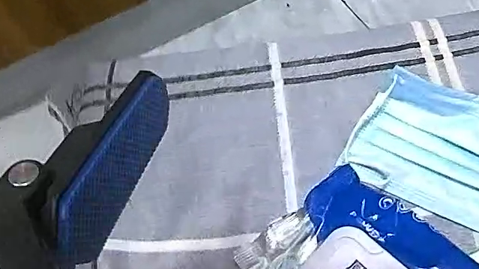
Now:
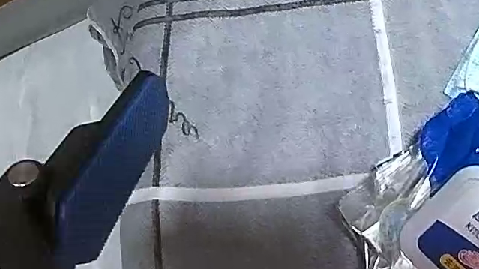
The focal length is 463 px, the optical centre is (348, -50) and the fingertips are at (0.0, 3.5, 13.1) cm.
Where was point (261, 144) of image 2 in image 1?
[179, 207]
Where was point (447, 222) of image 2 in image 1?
out of view
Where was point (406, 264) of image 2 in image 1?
out of view
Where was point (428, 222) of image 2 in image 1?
out of view
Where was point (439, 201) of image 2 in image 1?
[319, 255]
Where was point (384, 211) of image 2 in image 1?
[273, 262]
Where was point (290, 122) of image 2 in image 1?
[203, 189]
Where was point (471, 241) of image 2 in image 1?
out of view
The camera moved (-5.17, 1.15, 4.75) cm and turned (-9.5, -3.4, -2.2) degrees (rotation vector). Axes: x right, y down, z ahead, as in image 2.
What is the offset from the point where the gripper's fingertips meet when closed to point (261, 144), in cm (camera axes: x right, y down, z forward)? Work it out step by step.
Match in image 1: (179, 207)
Lens distortion: too large to triangulate
Estimated depth: about 23.7 cm
Right of the camera: about -4.8 cm
Down from the camera: about 10.8 cm
From the fingertips = (right, down, depth) - fingertips = (-4.8, 10.8, 23.7) - (0.0, 3.5, 13.1) = (-4.8, 7.3, 10.6) cm
Between the fingers? no
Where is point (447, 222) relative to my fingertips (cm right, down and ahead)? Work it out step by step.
Match in image 1: out of view, so can't triangulate
Estimated depth: about 18.8 cm
Right of the camera: about 4.7 cm
Down from the camera: about 12.8 cm
From the fingertips = (right, down, depth) - fingertips = (4.7, 12.8, 18.8) - (0.0, 3.5, 13.1) = (4.7, 9.3, 5.7) cm
Between the fingers? no
